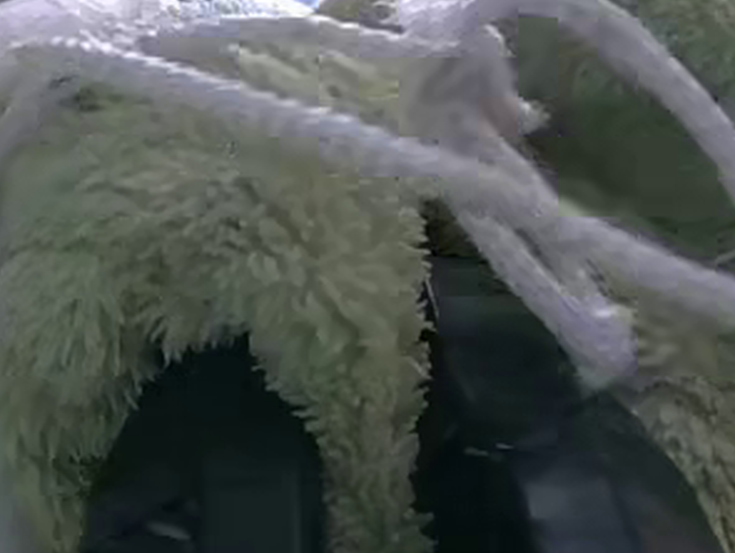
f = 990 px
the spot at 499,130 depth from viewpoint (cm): 8.1
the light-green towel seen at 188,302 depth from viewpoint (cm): 7.1
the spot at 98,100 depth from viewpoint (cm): 8.0
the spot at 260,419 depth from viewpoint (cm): 6.8
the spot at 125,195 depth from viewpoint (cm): 7.5
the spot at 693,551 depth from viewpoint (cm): 6.4
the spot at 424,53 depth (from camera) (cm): 8.1
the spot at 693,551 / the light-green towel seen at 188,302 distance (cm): 3.6
